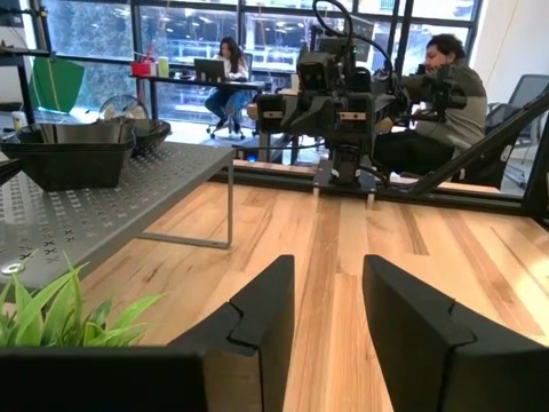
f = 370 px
1. Estimate the camera's range to the surface at (504, 140). Report lengths in mm.
Depth: 647 mm.
2. What depth would a depth sensor at the camera report for the surface at (542, 306) (mm)?
The depth is 408 mm.
3. Taking 200 mm as the threshold, is the surface at (547, 314) beyond it from the camera? Yes or no?
yes
4. Work out how far the surface at (532, 230) is from the camera's viewpoint. Report lengths in mm.
620 mm or so.
5. Looking at this photo, what's the depth of the surface at (10, 150) (mm)?
About 277 mm from the camera.
6. Does the camera see the surface at (94, 42) from a shorter distance than the surface at (280, 318)? Yes or no?
no
